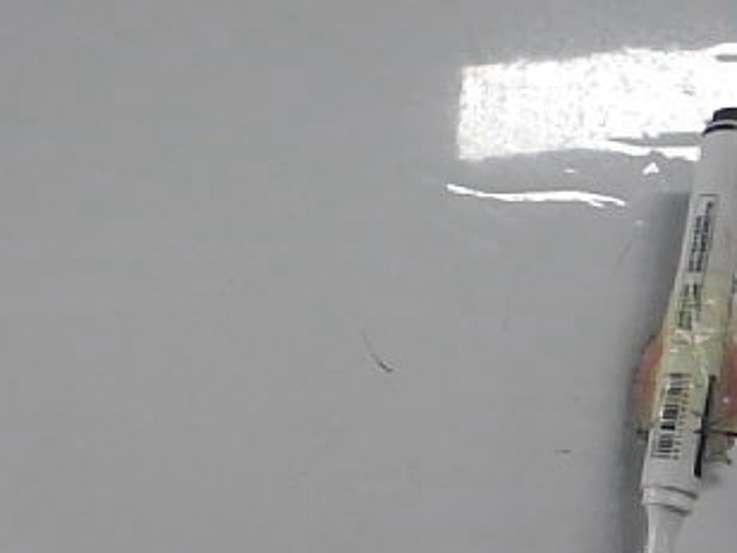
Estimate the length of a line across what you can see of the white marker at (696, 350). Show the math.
Physical size: about 1.6 cm
Edges: (662, 344), (723, 355)
Apparent size = sqrt((723 - 662)^2 + (355 - 344)^2) = 62 px
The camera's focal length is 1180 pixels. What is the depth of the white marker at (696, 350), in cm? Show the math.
Depth = focal length * physical size / apparent size = 1180 * 1.6 / 62 = 30.5 cm
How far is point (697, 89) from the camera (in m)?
0.37
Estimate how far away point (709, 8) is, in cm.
38.0
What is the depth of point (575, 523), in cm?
32.3
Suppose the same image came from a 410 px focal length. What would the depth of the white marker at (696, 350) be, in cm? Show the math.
Depth = focal length * physical size / apparent size = 410 * 1.6 / 62 = 10.6 cm
